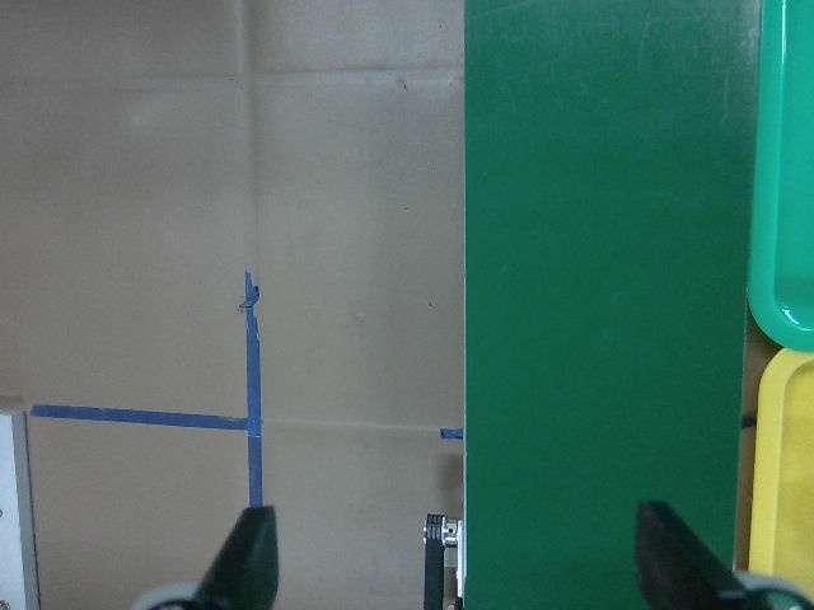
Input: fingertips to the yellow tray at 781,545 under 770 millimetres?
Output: Yes
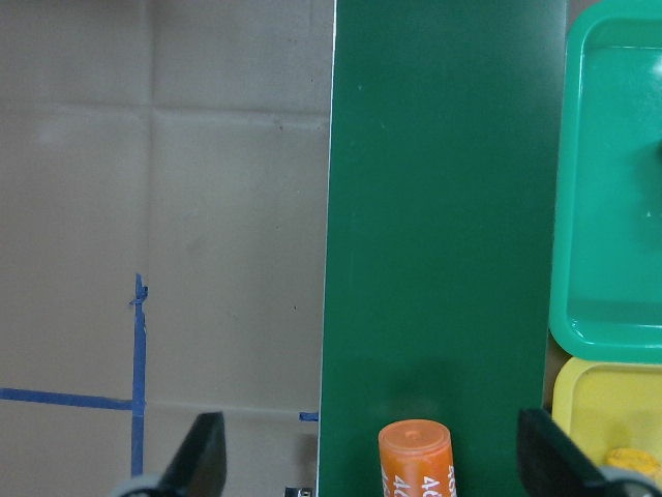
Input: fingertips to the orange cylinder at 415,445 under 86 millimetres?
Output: No
